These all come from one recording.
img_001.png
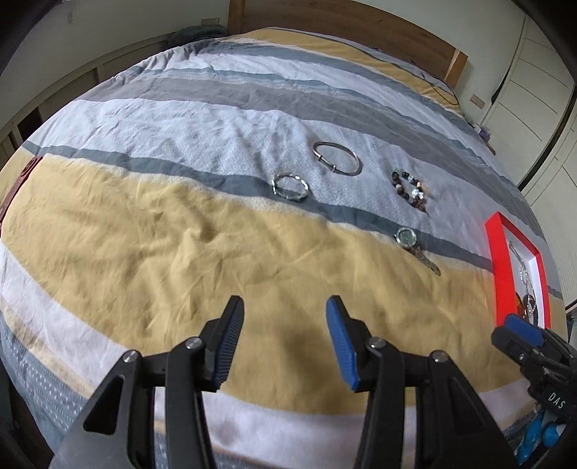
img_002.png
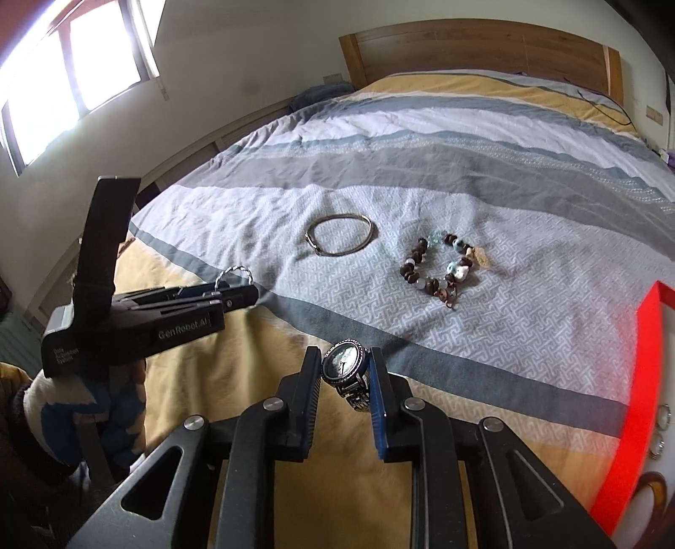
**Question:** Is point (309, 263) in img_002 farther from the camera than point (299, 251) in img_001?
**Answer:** yes

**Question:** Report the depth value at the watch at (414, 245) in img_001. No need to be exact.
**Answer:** ~211 millimeters

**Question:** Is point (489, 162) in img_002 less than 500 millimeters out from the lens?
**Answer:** yes

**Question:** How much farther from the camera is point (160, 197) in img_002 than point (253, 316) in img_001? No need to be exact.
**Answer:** 465 millimeters

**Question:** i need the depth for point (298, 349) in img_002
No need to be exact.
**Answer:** ~173 millimeters

